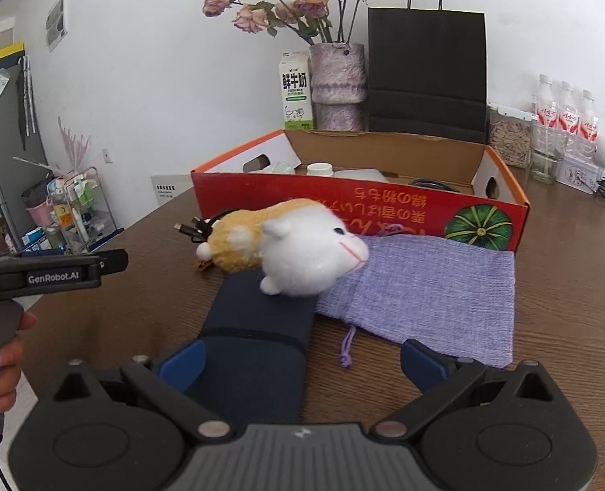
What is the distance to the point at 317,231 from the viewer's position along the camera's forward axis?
0.560 feet

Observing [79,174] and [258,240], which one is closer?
[258,240]

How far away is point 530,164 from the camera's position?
473 mm

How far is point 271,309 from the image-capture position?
183 mm

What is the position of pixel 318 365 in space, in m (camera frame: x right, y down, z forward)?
(0.010, 0.075, 0.177)

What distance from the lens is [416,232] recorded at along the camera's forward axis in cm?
24.3

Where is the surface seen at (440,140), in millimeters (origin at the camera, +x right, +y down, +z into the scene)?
(200, -158, 390)

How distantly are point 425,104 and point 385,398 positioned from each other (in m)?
0.59

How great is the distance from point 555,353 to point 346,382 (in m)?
0.16

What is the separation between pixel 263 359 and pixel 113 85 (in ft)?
4.87

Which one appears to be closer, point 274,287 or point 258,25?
point 274,287

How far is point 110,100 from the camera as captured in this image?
1111 mm

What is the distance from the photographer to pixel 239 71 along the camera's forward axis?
806 millimetres

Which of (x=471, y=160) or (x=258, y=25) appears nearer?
(x=471, y=160)

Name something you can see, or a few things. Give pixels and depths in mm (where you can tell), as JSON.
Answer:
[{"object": "lilac drawstring bag", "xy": [432, 285], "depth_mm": 207}, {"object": "wooden table", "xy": [566, 301]}, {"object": "red cardboard box", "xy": [360, 212], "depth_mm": 255}, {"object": "white-capped bottle", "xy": [320, 168]}, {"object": "dark blue pouch", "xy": [259, 322], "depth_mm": 175}, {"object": "plush hamster", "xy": [299, 252], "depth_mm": 164}]

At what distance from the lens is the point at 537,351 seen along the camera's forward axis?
0.514 ft

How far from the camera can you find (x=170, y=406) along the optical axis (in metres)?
0.06

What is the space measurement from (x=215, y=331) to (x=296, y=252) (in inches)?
2.73
